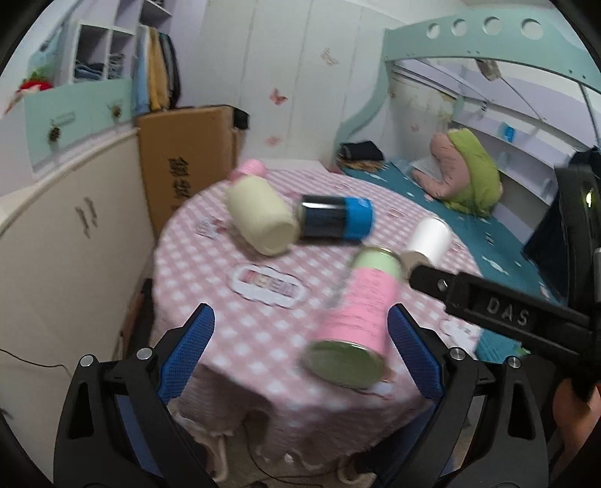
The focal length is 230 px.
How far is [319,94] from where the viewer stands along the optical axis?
58.74 inches

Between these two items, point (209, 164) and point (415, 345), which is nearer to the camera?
point (415, 345)

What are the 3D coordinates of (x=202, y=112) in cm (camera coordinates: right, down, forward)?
(-43.7, -57.4, 84.0)

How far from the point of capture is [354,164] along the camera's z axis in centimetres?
158.3

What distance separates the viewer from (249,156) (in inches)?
67.05

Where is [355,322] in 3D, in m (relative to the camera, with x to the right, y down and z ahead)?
(0.039, 0.058, 0.157)

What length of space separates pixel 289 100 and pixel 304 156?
477 millimetres

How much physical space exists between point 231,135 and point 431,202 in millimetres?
1335

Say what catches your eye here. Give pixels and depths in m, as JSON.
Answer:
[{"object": "loose checked tablecloth", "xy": [225, 300], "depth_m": 0.238}]

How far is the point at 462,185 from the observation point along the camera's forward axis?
1236 millimetres

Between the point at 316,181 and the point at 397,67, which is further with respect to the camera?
the point at 397,67

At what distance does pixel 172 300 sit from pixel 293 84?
1.718 m

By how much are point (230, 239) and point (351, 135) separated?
1.710 meters

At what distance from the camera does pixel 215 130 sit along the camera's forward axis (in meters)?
0.906

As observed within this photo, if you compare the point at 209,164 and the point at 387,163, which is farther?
the point at 387,163

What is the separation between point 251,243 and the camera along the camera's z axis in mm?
287

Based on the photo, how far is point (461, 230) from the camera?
1.091m

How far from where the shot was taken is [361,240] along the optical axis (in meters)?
0.368
